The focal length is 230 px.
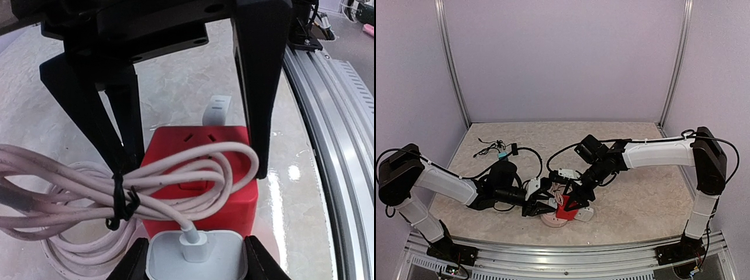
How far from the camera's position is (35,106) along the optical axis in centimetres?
29.0

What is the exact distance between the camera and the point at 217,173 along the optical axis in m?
0.073

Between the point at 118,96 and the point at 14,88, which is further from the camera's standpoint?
the point at 14,88

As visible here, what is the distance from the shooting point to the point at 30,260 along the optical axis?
0.156m

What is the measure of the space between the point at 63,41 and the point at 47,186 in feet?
0.586

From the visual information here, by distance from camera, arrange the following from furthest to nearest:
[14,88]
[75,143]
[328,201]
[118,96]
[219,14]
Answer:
[14,88]
[75,143]
[328,201]
[118,96]
[219,14]

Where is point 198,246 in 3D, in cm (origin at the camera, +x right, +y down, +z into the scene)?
(0.4, 3.8, 7.4)

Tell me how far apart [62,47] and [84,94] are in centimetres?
44.1

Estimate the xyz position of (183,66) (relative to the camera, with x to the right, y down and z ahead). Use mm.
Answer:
(-6, -110, 322)

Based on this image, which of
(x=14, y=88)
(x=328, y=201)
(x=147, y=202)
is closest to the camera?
(x=147, y=202)

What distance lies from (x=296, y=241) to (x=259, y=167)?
112 millimetres

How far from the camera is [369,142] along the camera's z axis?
0.214m

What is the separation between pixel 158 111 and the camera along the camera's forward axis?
26.4cm

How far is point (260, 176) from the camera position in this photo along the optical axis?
0.103 m

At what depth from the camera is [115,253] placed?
0.542 ft

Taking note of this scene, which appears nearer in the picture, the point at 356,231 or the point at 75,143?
the point at 356,231

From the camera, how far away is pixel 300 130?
0.773 ft

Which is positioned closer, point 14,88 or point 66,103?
point 66,103

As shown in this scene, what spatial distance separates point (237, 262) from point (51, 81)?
0.350 ft

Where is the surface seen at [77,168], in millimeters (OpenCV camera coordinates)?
(-115, 31, 218)

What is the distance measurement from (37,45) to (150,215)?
58.5 cm

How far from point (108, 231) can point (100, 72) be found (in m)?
0.138

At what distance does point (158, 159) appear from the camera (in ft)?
0.322
